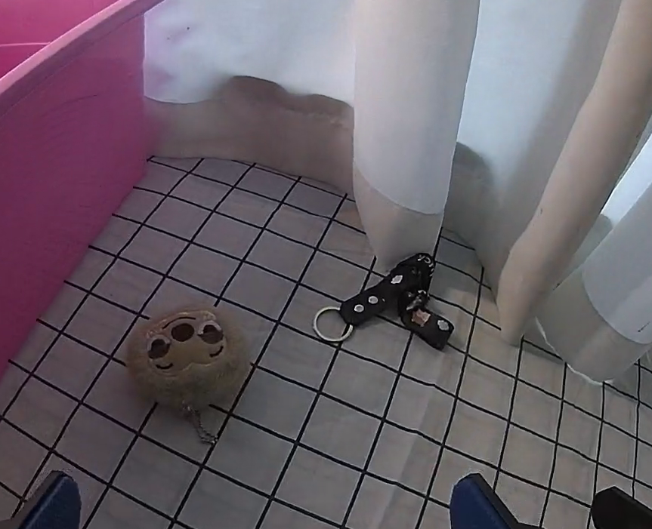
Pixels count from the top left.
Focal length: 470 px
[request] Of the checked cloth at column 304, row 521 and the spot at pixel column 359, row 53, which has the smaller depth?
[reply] The checked cloth at column 304, row 521.
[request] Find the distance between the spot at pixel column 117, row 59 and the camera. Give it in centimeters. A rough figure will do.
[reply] 28 cm.
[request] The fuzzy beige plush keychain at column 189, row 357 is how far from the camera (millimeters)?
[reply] 260 mm.
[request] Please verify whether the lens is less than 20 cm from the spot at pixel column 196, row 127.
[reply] No.
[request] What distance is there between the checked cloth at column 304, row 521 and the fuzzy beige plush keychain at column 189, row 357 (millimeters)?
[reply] 122 mm.
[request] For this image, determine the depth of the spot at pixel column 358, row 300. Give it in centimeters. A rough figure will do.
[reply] 35 cm.
